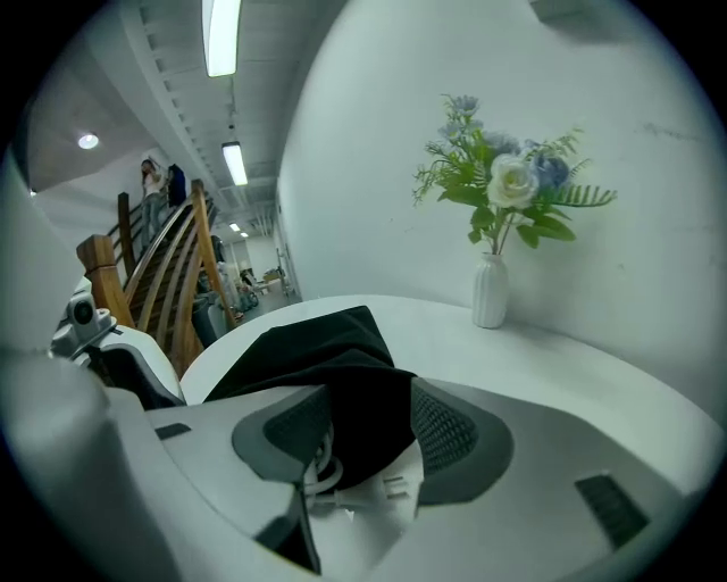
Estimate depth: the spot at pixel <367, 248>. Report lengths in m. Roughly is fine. 0.67 m
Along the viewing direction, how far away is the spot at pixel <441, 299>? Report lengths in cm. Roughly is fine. 42 cm
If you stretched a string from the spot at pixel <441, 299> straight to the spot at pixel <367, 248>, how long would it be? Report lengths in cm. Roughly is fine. 37 cm
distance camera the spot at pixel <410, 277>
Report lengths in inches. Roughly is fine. 20 in
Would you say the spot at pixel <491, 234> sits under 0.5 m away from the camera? yes
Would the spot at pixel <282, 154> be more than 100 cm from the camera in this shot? yes
